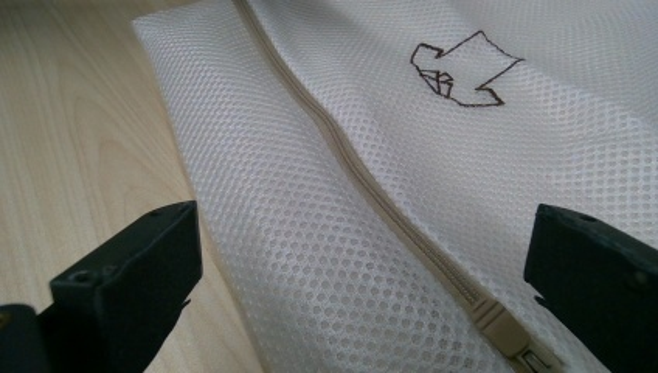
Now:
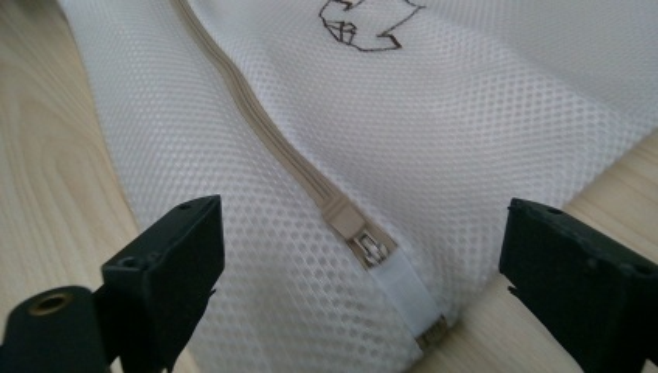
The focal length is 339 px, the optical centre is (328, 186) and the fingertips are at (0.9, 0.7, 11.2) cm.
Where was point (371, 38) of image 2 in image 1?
[470, 91]
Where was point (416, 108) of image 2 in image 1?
[532, 177]
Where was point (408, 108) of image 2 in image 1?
[524, 176]
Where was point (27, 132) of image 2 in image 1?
[107, 178]
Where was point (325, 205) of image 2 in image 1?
[473, 310]
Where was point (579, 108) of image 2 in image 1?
out of view
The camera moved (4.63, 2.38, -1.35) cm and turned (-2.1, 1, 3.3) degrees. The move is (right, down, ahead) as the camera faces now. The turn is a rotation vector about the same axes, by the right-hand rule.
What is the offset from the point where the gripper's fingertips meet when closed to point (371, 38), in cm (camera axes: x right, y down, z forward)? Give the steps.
In image 1: (470, 91)
Lens distortion: small
Without the rotation = (470, 91) rotated by (2.1, -1, -3.3) degrees = (459, 70)
Shift in x = 459 − 371 = 88 px
Pixels from centre = 459 − 328 = 131 px
Depth = (focal length × move right − pixels from centre × move ahead) ÷ shift = (339 × 4.63 − 131 × (-1.35)) ÷ 88 = (1569.57 − (-176.85)) ÷ 88 = 1746.42 ÷ 88 = 19.8 cm
Right of the camera = (x − centre x) × depth ÷ focal length = (371 − 328) × 19.8 ÷ 339 = 2.5 cm
Down from the camera = (y − centre y) × depth ÷ focal length = (38 − 186) × 19.8 ÷ 339 = -8.6 cm
Offset = (right, down, depth) − fingertips = (2.5, -8.6, 19.8) − (0.9, 0.7, 11.2) = (1.6, -9.3, 8.6) cm
Between the fingers? no
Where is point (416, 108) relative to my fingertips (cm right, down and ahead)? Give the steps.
In image 1: (532, 177)
Lens distortion: small
Without the rotation = (532, 177) rotated by (2.1, -1, -3.3) degrees = (523, 153)
Shift in x = 523 − 416 = 107 px
Pixels from centre = 523 − 328 = 195 px
Depth = (focal length × move right − pixels from centre × move ahead) ÷ shift = (339 × 4.63 − 195 × (-1.35)) ÷ 107 = (1569.57 − (-263.25)) ÷ 107 = 1832.82 ÷ 107 = 17.1 cm
Right of the camera = (x − centre x) × depth ÷ focal length = (416 − 328) × 17.1 ÷ 339 = 4.4 cm
Down from the camera = (y − centre y) × depth ÷ focal length = (108 − 186) × 17.1 ÷ 339 = -3.9 cm
Offset = (right, down, depth) − fingertips = (4.4, -3.9, 17.1) − (0.9, 0.7, 11.2) = (3.5, -4.6, 5.9) cm
Between the fingers? no
